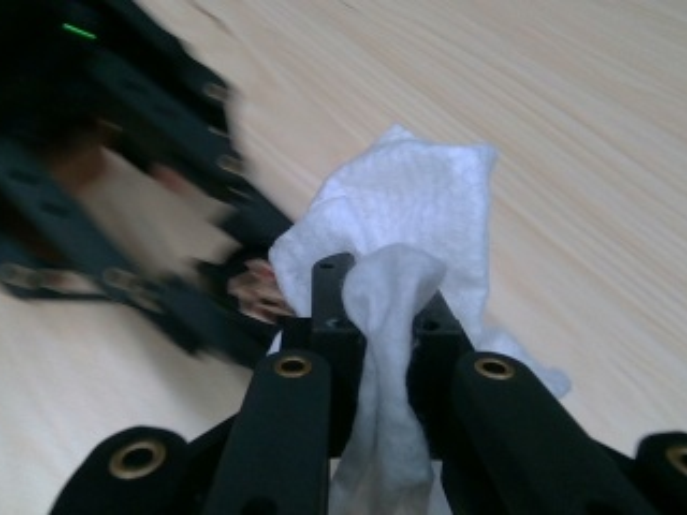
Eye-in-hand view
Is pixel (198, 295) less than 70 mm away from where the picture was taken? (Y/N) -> N
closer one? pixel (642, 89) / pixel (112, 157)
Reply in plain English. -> It looks like pixel (112, 157) is nearer.
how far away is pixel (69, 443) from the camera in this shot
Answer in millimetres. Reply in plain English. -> I'd estimate 156 mm.
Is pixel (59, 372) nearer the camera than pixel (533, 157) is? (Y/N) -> Y
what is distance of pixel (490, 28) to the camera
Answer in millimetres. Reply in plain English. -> Roughly 309 mm from the viewpoint.
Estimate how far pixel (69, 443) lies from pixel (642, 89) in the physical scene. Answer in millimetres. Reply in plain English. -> ~341 mm
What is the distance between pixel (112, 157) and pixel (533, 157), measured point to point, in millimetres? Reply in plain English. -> Around 215 mm.
